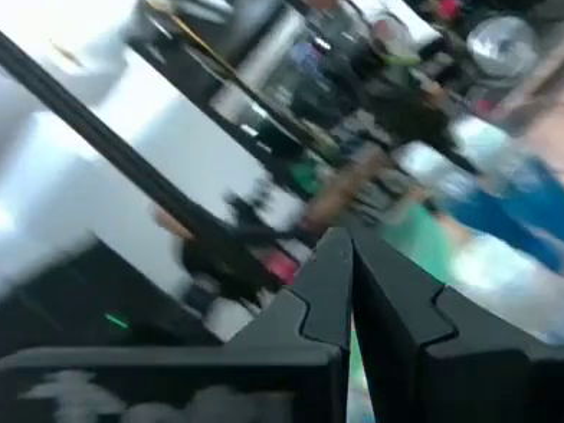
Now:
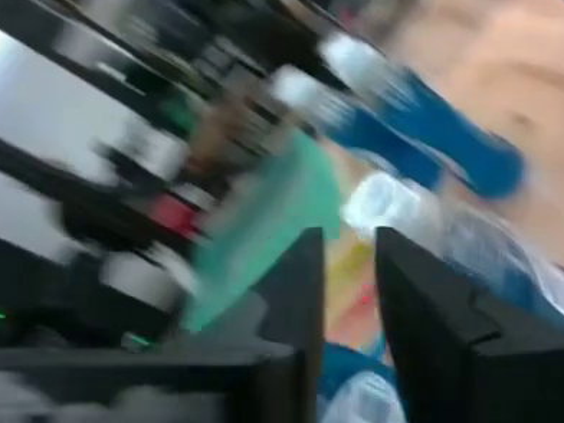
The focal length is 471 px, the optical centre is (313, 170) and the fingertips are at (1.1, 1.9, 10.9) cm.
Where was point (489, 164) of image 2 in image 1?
out of view
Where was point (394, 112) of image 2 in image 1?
[519, 196]
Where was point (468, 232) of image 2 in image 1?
out of view
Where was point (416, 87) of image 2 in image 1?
[545, 174]
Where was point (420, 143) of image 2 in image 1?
[544, 232]
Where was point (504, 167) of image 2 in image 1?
out of view
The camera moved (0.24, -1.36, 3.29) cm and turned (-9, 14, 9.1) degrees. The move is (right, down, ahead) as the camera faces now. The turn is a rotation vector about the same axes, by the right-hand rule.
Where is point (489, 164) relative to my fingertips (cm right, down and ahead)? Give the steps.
Match in image 1: out of view, so can't triangulate
Estimated depth ~ 34.1 cm
Right of the camera = (x - centre x) * depth / focal length = (489 - 313) * 34.1 / 471 = 12.7 cm
Down from the camera = (y - centre y) * depth / focal length = (164 - 170) * 34.1 / 471 = -0.4 cm
Offset = (right, down, depth) - fingertips = (12.7, -0.4, 34.1) - (1.1, 1.9, 10.9) = (11.6, -2.3, 23.2) cm
Would closing now pinch that exact spot? no
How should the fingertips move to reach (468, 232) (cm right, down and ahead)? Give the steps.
Match in image 1: out of view, so can't triangulate
Estimated depth ~ 18.3 cm
Right of the camera = (x - centre x) * depth / focal length = (468 - 313) * 18.3 / 471 = 6.0 cm
Down from the camera = (y - centre y) * depth / focal length = (232 - 170) * 18.3 / 471 = 2.4 cm
Offset = (right, down, depth) - fingertips = (6.0, 2.4, 18.3) - (1.1, 1.9, 10.9) = (4.9, 0.5, 7.4) cm
Would closing now pinch that exact spot? no
